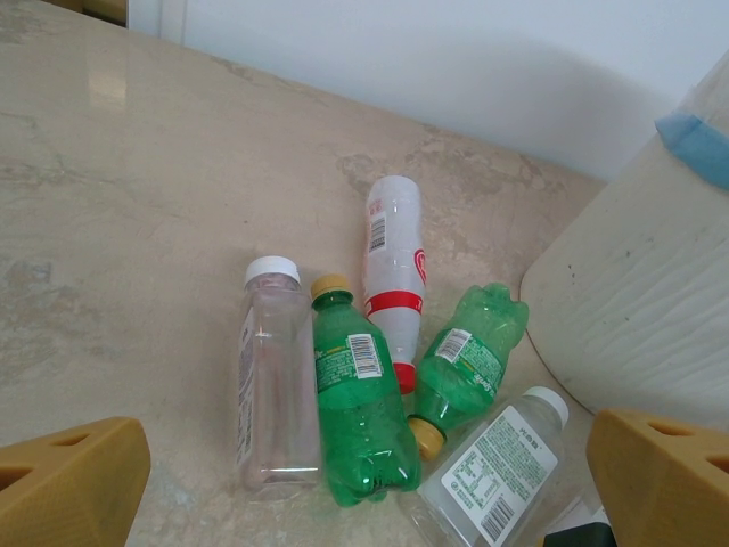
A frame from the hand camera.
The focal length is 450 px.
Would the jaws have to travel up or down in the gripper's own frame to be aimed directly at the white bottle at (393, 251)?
Down.

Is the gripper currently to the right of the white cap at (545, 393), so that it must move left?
No.

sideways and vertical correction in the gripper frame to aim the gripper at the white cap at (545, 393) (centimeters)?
15.0 cm to the right, then 17.9 cm down.

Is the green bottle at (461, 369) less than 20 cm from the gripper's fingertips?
No.

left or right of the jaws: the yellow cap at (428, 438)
Right.

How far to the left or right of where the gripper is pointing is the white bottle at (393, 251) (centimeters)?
2.6 cm to the right.

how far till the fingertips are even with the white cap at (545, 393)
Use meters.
0.214 m.

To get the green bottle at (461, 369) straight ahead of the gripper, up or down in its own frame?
Down.

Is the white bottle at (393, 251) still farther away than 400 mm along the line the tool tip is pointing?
No.

